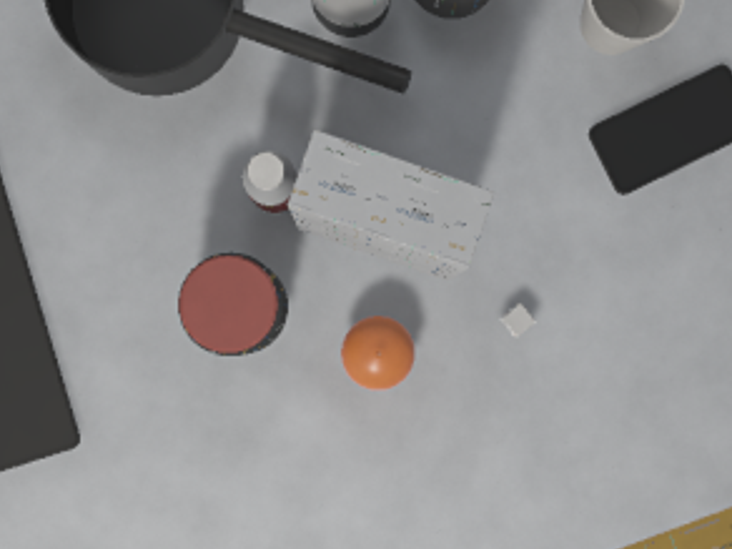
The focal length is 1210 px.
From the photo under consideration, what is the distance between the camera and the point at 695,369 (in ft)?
3.752

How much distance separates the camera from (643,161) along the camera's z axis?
1.145 m

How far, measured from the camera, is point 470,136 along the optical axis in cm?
115.2

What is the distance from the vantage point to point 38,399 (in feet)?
3.683

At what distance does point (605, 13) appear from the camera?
115.6cm

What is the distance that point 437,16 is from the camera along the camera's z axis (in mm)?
1151

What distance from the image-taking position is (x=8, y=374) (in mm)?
1123
